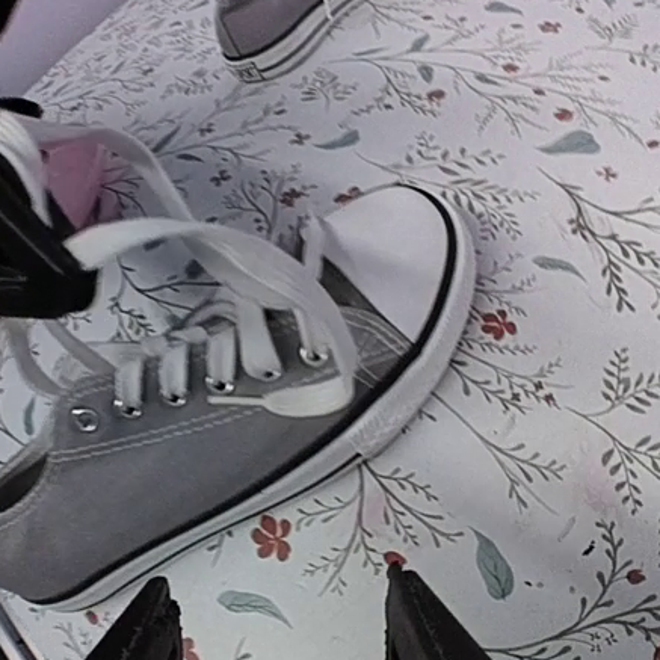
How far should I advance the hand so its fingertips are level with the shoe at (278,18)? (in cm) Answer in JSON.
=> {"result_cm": 32.1}
